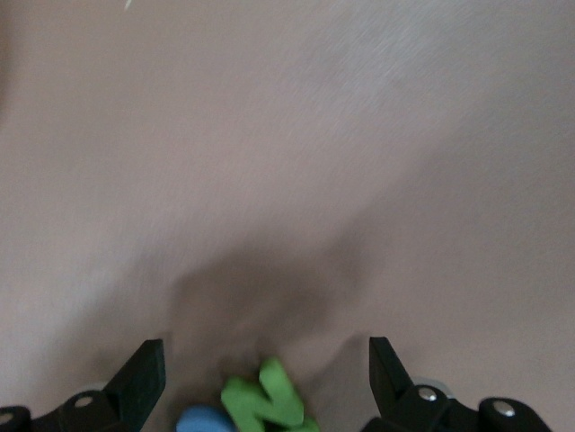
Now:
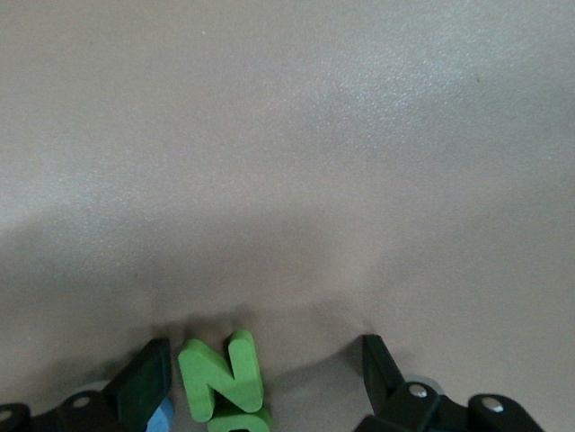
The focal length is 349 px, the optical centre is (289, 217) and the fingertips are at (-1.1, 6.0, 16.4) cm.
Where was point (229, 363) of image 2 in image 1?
[264, 390]
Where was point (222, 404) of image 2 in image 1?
[270, 427]
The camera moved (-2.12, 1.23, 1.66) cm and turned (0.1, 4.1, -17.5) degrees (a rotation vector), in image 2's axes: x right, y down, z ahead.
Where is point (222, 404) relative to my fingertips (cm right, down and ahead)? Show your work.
Same point in image 1: (270, 427)
Lens distortion: small
Without the rotation = (270, 427) rotated by (-0.1, -4.1, 17.5) degrees = (182, 411)
Disparity in x = 182 − 222 = -40 px
Pixels from centre = 182 − 289 = -107 px
Depth = (focal length × move right − pixels from centre × move ahead) ÷ disparity = (349 × (-2.12) − (-107) × 1.66) ÷ (-40) = (-739.88 − (-177.62)) ÷ (-40) = -562.26 ÷ (-40) = 14.1 cm
Right of the camera = (x − centre x) × depth ÷ focal length = (222 − 289) × 14.1 ÷ 349 = -2.7 cm
Down from the camera = (y − centre y) × depth ÷ focal length = (404 − 217) × 14.1 ÷ 349 = 7.6 cm
Offset = (right, down, depth) − fingertips = (-2.7, 7.6, 14.1) − (-1.1, 6.0, 16.4) = (-1.6, 1.6, -2.3) cm
Between the fingers? maybe
